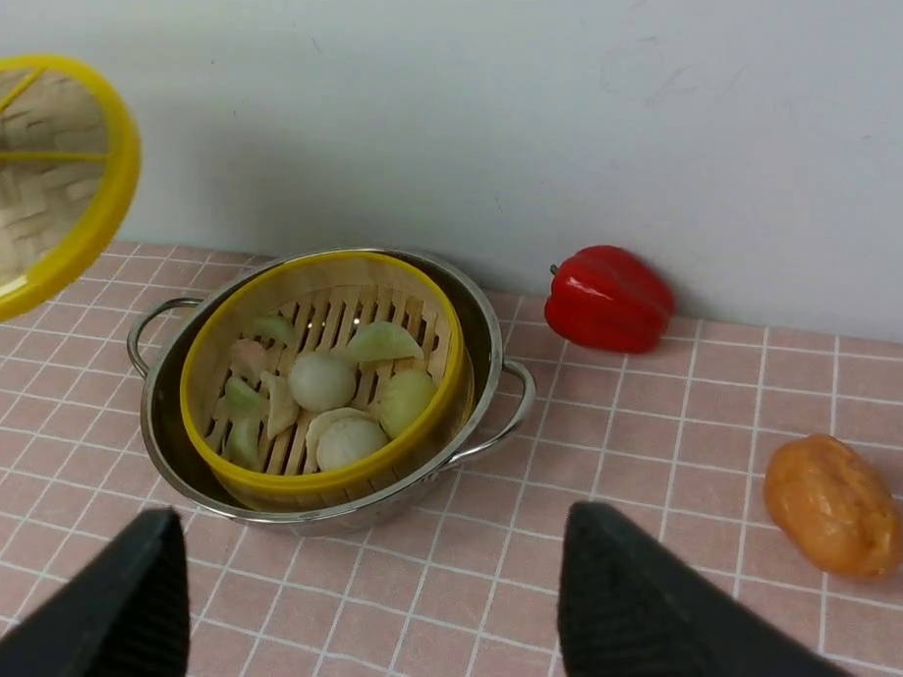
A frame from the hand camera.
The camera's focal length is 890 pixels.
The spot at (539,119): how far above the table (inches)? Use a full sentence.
Measured up from the table, the spot at (539,119) is at 6.7 inches.
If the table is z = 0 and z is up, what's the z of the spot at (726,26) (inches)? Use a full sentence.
The spot at (726,26) is 9.5 inches above the table.
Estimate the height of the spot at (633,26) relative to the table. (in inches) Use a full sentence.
Relative to the table, the height of the spot at (633,26) is 9.5 inches.
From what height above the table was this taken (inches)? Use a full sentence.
The camera is 21.4 inches above the table.
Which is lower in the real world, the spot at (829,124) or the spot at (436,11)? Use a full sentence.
Of the spot at (829,124) and the spot at (436,11), the spot at (829,124) is lower.
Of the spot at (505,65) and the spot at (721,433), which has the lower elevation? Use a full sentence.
The one that's lower is the spot at (721,433).
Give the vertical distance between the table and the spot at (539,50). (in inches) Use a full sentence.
Measured up from the table, the spot at (539,50) is at 8.8 inches.
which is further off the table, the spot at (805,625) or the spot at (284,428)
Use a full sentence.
The one that's higher is the spot at (284,428).
